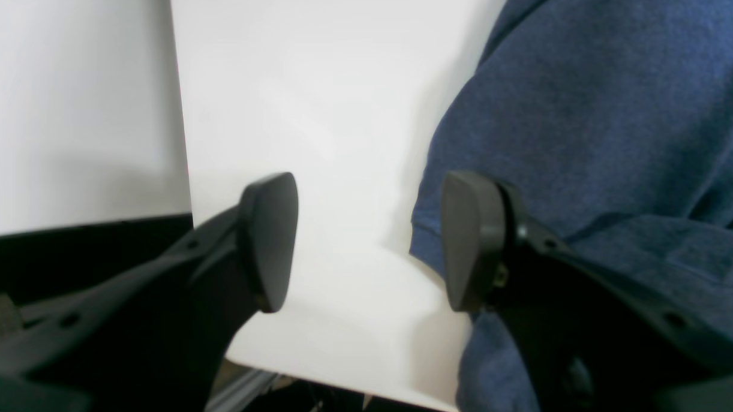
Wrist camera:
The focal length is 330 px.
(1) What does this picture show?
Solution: Two dark gripper fingers are held over a white surface with a crumpled dark blue cloth lying on the right.
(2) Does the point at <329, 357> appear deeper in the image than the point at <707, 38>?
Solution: Yes.
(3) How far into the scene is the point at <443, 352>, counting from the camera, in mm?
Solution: 239 mm.
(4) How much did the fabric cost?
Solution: Can't tell from the photo.
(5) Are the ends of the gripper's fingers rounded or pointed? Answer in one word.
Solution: Rounded
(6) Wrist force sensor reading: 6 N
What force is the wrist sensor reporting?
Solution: The wrist sensor is reporting 6 N.
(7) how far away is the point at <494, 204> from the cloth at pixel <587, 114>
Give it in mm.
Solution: 150 mm.
